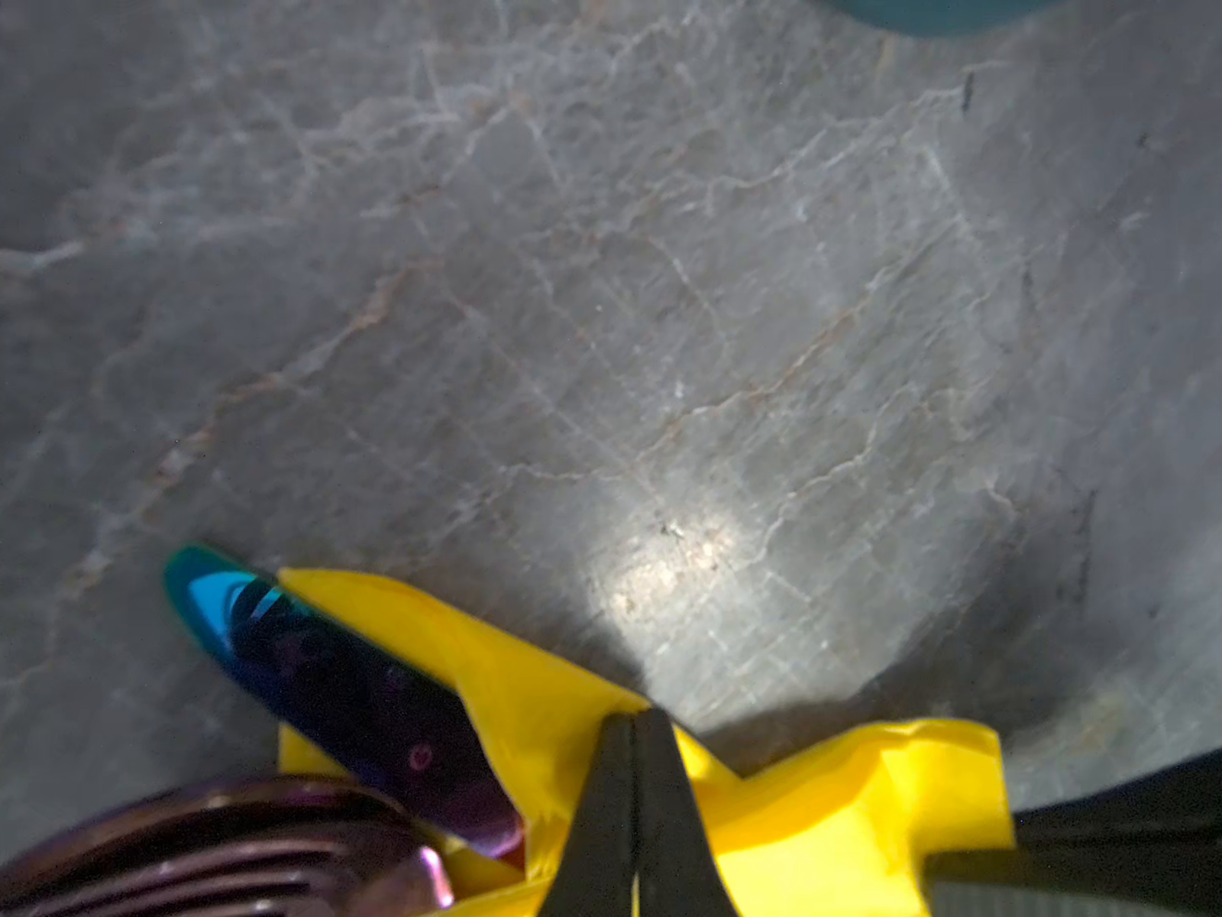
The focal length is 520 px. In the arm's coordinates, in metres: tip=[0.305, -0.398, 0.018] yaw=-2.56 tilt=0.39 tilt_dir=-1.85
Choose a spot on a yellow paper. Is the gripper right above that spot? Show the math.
Yellow paper: pixel (822, 832)
Going straight down, the gripper lands at: (613, 731)
Gap right in the picture ≈ 0.037 m
Gap up in the picture ≈ -0.018 m
Picture right, in the arm's axes = (cos(yaw), sin(yaw)) = (cos(-2.56), sin(-2.56)) = (-0.836, -0.549)
Picture up, in the arm's axes = (-sin(yaw), cos(yaw)) = (0.549, -0.836)
Move = gap right · picture right + gap up · picture up = 0.037 · (-0.836, -0.549) + (-0.018) · (0.549, -0.836) = (-0.041, -0.005) m
Goal = tip + move = (0.305, -0.398) + (-0.041, -0.005) = (0.264, -0.403) m
Distance to move = √((-0.041)² + (-0.005)²) = 0.041 m
Lined up (within 0.02 m)? 0.041 ≥ 0.02, so no
